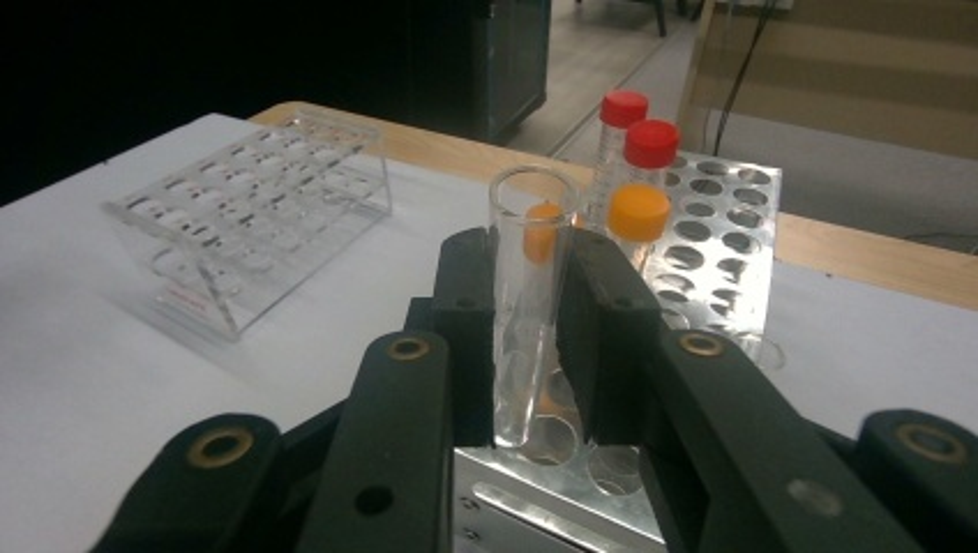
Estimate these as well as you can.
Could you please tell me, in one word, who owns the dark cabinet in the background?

Unknown

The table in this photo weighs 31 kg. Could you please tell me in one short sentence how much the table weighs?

The table weighs 31 kg.

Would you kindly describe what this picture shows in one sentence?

A black gripper holds a clear, open test tube above a metal rack with capped tubes, while a clear plastic rack stands to the left on a white-covered table.

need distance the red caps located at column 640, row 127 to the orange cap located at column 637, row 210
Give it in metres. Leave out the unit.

0.050

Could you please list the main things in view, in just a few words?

Gripper, test tubes, coloured caps, two racks

